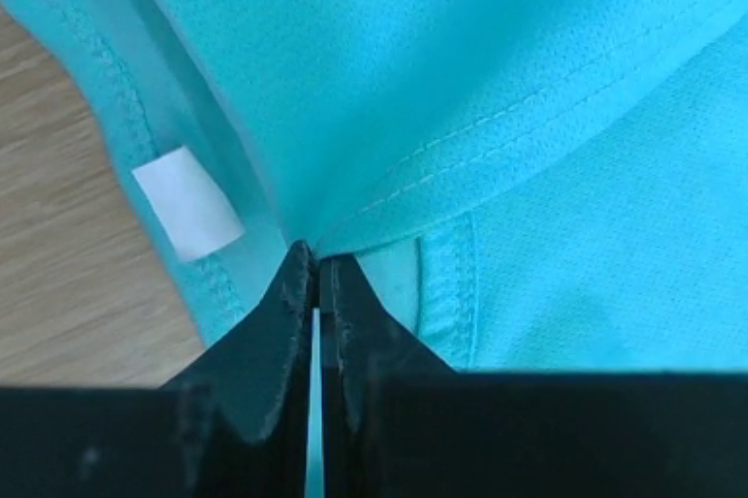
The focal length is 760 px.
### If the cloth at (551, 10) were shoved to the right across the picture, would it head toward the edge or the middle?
The edge

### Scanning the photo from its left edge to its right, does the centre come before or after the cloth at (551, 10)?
Before

